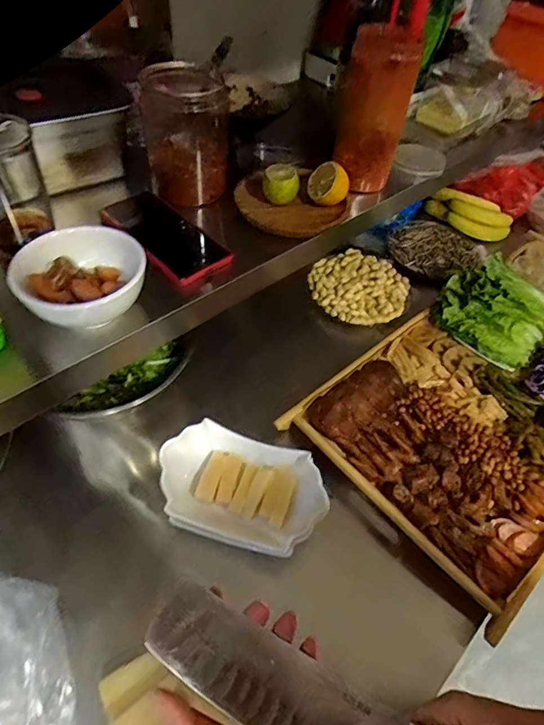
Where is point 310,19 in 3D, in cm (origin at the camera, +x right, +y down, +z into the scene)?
(6.8, -60.7, 78.5)

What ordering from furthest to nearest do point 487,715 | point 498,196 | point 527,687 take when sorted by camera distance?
point 527,687 > point 498,196 > point 487,715

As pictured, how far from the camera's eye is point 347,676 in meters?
0.644

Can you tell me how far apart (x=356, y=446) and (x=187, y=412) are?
29.2 cm

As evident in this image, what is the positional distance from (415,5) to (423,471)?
568 mm

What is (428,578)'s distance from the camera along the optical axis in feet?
1.756

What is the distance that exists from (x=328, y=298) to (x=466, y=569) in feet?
1.452

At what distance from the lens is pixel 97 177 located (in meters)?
0.559

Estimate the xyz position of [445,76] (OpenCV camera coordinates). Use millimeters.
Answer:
(277, -457, 708)

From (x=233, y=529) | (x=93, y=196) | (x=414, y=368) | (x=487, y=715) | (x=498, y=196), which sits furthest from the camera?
(x=498, y=196)

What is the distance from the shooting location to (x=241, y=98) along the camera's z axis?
696mm

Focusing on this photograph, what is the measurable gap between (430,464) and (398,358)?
0.171m

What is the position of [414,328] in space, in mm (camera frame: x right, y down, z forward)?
(231, -55, 723)

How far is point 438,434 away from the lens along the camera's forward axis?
0.590 metres

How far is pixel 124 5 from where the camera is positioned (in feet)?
2.869

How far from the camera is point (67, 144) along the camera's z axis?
514mm

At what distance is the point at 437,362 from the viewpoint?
26.13 inches

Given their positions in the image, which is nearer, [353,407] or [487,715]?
[487,715]

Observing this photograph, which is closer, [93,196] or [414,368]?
[93,196]

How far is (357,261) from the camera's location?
2.602 ft

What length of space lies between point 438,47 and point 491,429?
623 millimetres

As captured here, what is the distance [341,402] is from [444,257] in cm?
39.8

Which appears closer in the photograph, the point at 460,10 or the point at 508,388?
the point at 508,388
